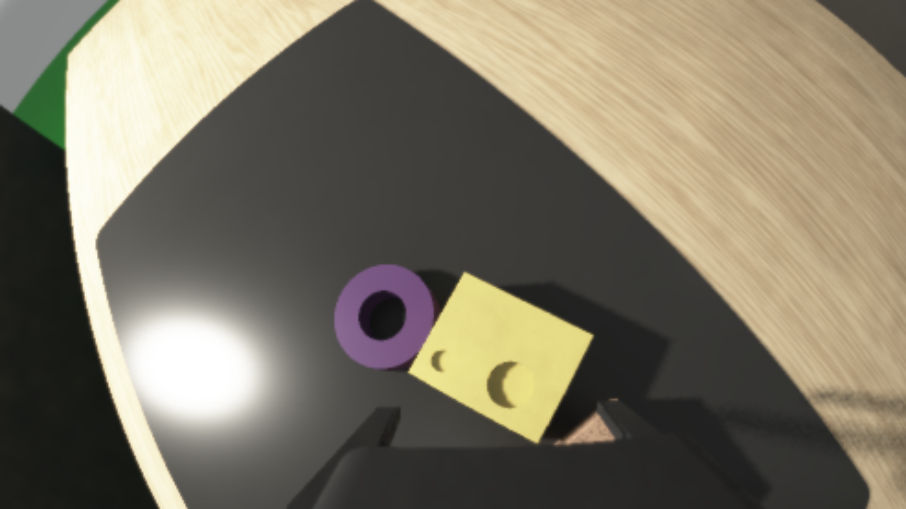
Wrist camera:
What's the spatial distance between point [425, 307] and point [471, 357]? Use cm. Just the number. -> 4.8
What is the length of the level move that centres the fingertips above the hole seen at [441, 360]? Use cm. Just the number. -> 4.6
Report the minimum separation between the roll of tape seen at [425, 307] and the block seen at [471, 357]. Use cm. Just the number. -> 0.5
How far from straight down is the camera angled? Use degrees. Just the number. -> 23
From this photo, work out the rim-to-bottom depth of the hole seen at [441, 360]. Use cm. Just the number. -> 0.3
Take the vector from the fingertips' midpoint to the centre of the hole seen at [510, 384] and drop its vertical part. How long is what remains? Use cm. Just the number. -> 1.3
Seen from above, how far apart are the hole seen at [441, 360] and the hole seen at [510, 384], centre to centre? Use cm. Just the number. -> 4.0
